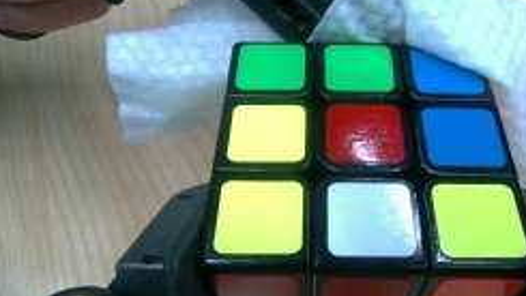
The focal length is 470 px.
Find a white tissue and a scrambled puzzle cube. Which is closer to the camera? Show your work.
White tissue: pixel (424, 7), depth ≈ 9.8 cm
Scrambled puzzle cube: pixel (370, 256), depth ≈ 6.7 cm
Comparison: 6.7 < 9.8
Closer: scrambled puzzle cube
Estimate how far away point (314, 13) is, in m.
0.103
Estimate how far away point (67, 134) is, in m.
0.218
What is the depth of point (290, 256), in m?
0.067
